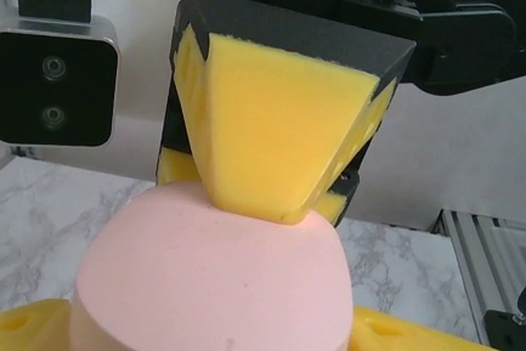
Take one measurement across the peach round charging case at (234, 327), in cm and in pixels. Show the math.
Physical size ≈ 3.6 cm
Opposite edges: (71, 327), (350, 327)
Apparent size = 350 - 71 = 279 px
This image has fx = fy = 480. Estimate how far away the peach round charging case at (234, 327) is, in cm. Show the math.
Distance = focal length × physical size / apparent size = 480 × 3.6 / 279 = 6.2 cm
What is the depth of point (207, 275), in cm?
6.4
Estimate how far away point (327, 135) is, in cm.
8.6
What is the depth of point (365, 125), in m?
0.098
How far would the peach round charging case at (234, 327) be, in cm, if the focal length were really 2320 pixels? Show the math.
Distance = focal length × physical size / apparent size = 2320 × 3.6 / 279 = 29.9 cm
